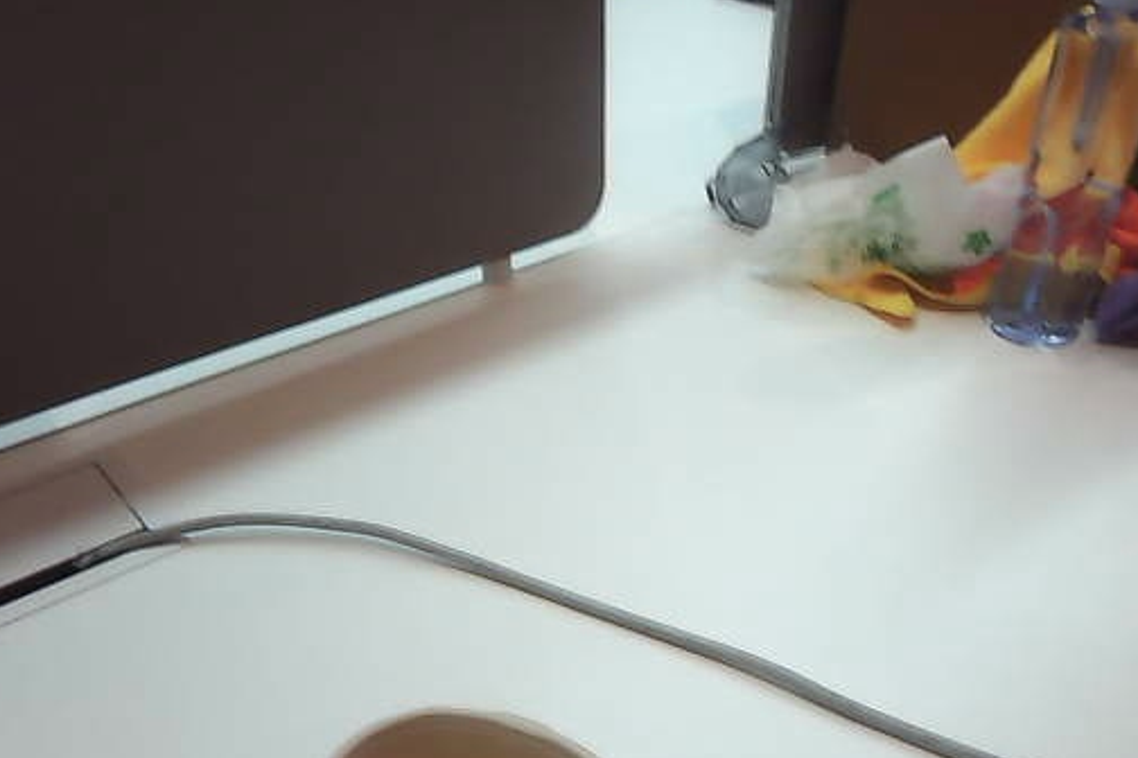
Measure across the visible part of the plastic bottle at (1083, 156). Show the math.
Physical size ≈ 6.1 cm
Edge pixels: (1032, 143), (1130, 169)
Size in the image = √((1130 − 1032)² + (169 − 143)²) = 101 px
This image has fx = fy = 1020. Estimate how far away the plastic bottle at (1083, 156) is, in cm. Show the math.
Depth = focal length × physical size / size in the image = 1020 × 6.1 / 101 = 61.6 cm
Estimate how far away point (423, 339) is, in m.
0.699
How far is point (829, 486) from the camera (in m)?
0.575
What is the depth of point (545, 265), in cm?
79.0
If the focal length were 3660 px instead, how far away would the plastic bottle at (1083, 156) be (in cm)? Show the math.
Depth = focal length × physical size / size in the image = 3660 × 6.1 / 101 = 221.0 cm
